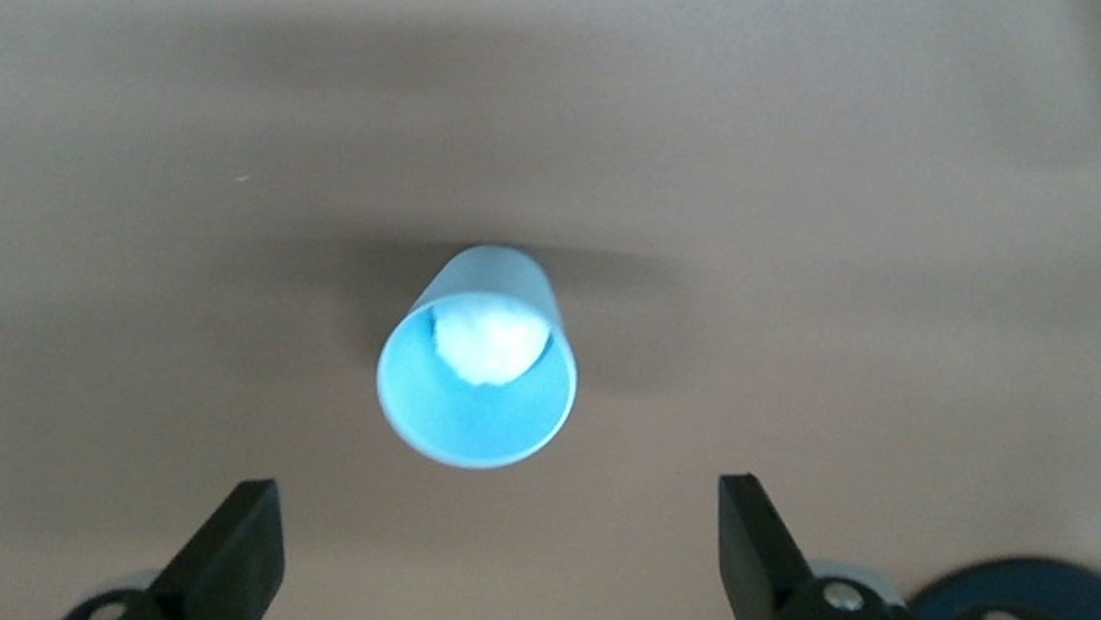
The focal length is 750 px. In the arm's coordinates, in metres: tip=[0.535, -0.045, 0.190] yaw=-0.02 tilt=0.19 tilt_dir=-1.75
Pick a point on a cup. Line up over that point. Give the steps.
Cup: pixel (478, 361)
Where the gripper would land: (536, 217)
Offset right in the picture ≈ -0.027 m
Offset up in the picture ≈ -0.062 m
Picture right, in the arm's axes = (cos(yaw), sin(yaw)) = (cos(-0.02), sin(-0.02)) = (1.000, -0.020)
Picture up, in the arm's axes = (-sin(yaw), cos(yaw)) = (0.020, 1.000)
Move = offset right * picture right + offset up * picture up = -0.027 * (1.000, -0.020) + (-0.062) * (0.020, 1.000) = (-0.028, -0.061) m
New position = tip + move = (0.535, -0.045) + (-0.028, -0.061) = (0.507, -0.106) m
Length of the move = sqrt((-0.028)^2 + (-0.061)^2) = 0.067 m
Lined up before the move (within 0.02 m)? 0.067 >= 0.02, so no
